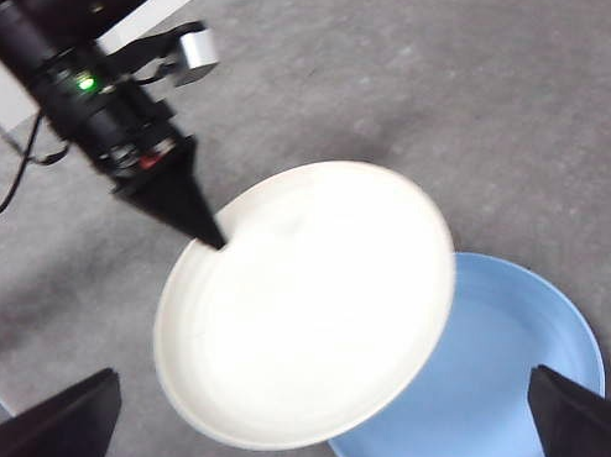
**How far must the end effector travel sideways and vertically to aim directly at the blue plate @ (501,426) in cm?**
Right: 11.9 cm, then down: 17.5 cm

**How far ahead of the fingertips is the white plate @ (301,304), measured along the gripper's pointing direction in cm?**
21.4 cm

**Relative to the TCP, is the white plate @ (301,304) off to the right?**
Nope

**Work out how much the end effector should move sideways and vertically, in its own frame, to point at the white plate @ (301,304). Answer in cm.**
Left: 1.5 cm, then down: 8.8 cm

